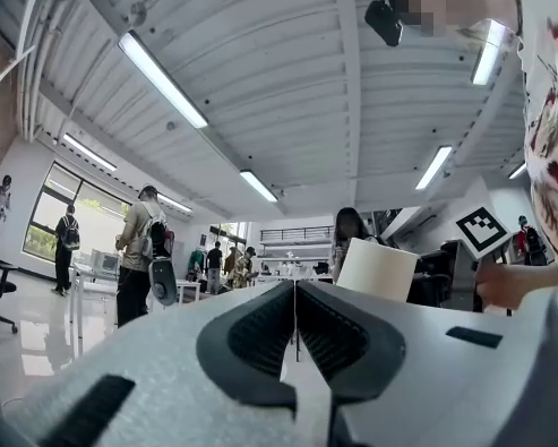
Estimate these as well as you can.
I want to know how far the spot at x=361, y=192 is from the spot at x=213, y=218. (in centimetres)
475.4 cm.

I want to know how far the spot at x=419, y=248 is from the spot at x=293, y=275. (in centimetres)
543.5 cm.

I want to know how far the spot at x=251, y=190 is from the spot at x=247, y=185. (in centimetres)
28.0 cm.

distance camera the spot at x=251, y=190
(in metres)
4.074 m.

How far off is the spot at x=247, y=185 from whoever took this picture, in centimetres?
381.5 cm.

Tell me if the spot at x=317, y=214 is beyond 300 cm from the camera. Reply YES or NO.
YES.

